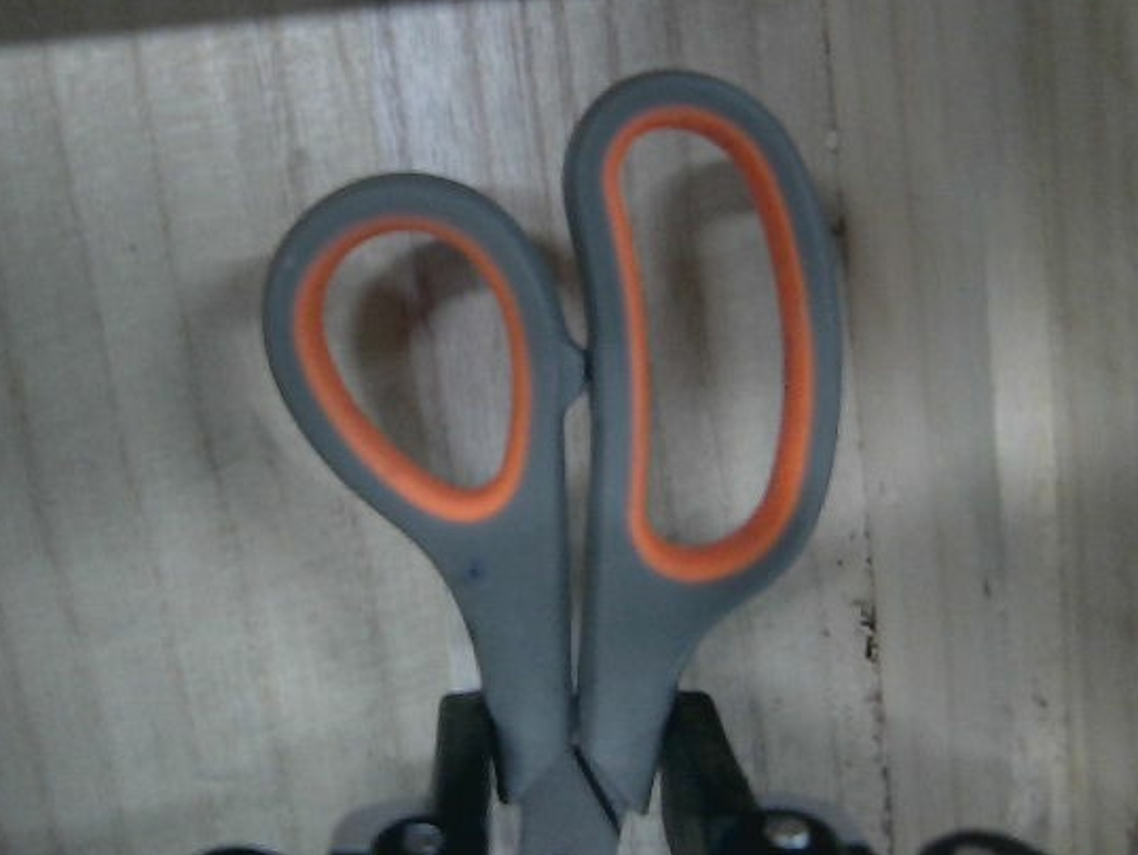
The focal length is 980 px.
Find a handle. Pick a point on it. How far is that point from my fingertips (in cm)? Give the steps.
Where the fingertips would meet: at (575, 761), depth ≈ 16.0 cm
Handle: at (658, 591), depth ≈ 13.2 cm
Ahead = object depth − fingertip depth = 13.2 − 16.0 = -2.8 cm
Right of the fingertips ≈ 0.9 cm
Down from the fingertips ≈ -3.3 cm
Total distance = √(ahead² + right² + down²) = √((-2.8)² + 0.9² + (-3.3)²) = 4.4 cm
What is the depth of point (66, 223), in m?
0.149
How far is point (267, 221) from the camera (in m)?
0.152
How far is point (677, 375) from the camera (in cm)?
16.5
